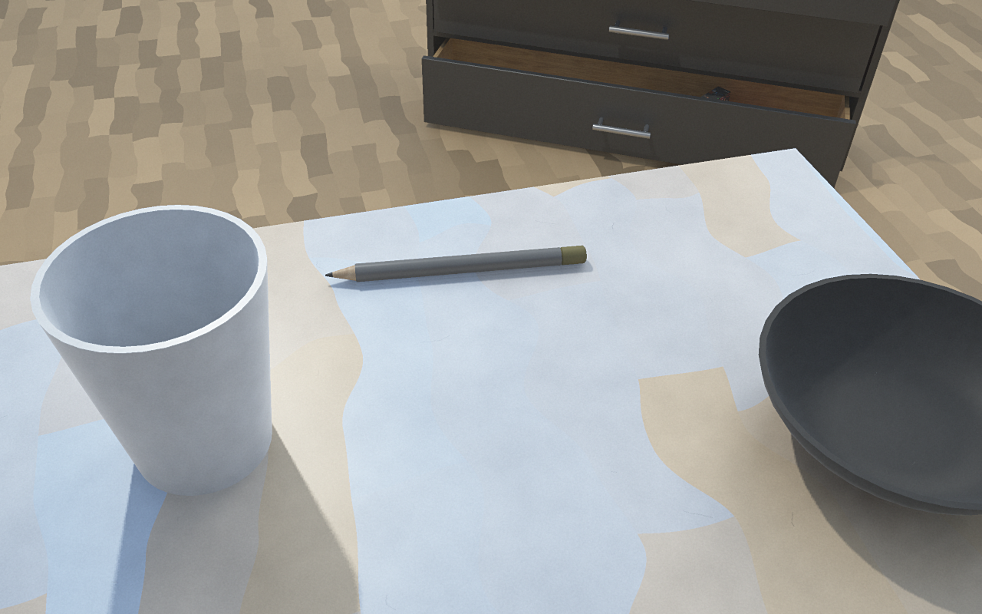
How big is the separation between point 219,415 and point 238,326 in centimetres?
4.3

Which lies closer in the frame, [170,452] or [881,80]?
[170,452]

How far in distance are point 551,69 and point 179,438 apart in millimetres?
1541

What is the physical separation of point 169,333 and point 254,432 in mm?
62

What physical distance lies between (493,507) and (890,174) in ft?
5.012

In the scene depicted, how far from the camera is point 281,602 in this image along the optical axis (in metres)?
0.342

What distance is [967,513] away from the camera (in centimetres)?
34.2

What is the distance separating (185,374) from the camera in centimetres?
31.7

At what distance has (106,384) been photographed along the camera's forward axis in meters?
0.317

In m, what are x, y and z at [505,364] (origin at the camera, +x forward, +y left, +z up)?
(0.436, -0.007, -0.028)

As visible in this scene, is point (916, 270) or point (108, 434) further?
point (916, 270)

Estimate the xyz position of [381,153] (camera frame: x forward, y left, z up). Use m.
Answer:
(1.694, 0.207, 0.291)

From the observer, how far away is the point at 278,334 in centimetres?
44.9

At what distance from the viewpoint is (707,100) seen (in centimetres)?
156.2

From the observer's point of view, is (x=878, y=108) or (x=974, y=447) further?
(x=878, y=108)

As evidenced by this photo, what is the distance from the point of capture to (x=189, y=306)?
1.271 ft

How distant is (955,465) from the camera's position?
390 millimetres
